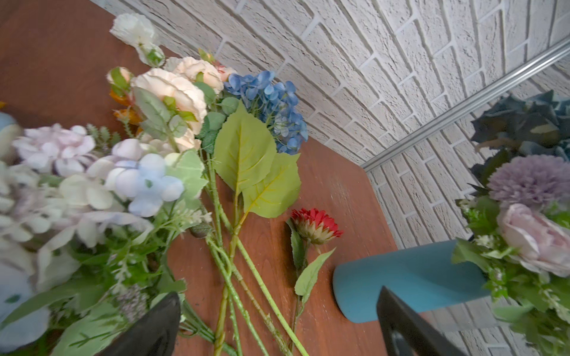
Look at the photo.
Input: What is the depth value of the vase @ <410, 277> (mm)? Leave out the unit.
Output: 299
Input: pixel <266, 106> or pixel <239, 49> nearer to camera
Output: pixel <266, 106>
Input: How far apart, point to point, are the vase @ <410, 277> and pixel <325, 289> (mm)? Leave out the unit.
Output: 142
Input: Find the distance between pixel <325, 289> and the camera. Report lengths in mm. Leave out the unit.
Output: 371
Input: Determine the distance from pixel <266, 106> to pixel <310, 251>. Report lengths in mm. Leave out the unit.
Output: 268
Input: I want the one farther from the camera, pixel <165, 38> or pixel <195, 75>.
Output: pixel <165, 38>
